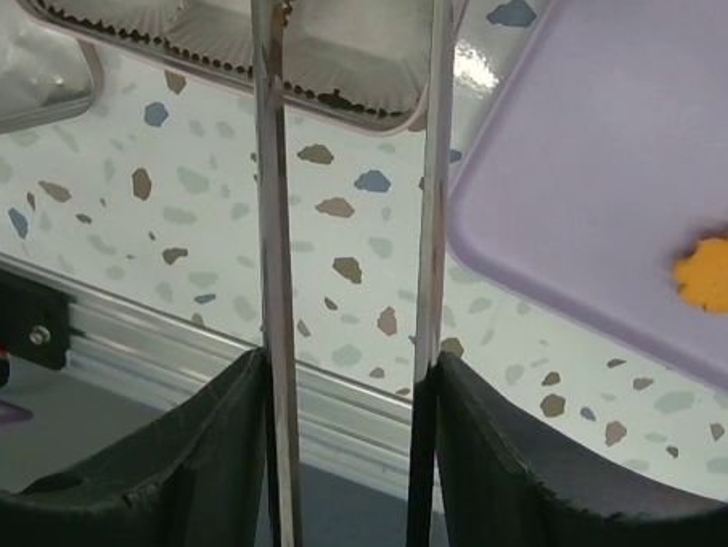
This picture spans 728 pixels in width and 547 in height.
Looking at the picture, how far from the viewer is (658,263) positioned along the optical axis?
1.015 feet

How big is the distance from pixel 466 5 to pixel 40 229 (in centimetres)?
29.3

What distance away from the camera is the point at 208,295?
0.395 meters

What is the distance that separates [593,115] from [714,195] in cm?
6.7

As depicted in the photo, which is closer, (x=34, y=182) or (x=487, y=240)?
(x=487, y=240)

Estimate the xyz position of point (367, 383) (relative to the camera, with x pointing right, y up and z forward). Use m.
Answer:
(0.002, -0.071, 0.404)

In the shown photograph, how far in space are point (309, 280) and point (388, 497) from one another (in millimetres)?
186

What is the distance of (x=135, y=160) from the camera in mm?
353

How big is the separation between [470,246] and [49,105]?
0.242 m

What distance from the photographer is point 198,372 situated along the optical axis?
17.00 inches

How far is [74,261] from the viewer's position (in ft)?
1.336

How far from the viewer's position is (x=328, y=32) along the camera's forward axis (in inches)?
11.06

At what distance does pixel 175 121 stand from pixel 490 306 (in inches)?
7.74

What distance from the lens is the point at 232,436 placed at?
9.9cm

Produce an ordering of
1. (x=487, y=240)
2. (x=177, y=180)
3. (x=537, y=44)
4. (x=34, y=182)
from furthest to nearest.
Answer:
(x=34, y=182)
(x=177, y=180)
(x=487, y=240)
(x=537, y=44)

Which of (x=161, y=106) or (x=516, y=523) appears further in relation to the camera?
(x=161, y=106)

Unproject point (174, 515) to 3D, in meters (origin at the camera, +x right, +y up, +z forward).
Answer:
(-0.021, -0.027, 0.069)

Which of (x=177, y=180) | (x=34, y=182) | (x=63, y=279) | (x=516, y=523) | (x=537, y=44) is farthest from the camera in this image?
(x=63, y=279)

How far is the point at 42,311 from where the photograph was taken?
0.424 m

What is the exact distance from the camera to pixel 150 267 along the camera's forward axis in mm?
394

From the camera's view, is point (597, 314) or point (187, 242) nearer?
point (597, 314)

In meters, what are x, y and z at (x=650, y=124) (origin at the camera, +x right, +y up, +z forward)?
(0.124, 0.065, 0.277)

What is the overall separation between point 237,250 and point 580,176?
19.3 cm
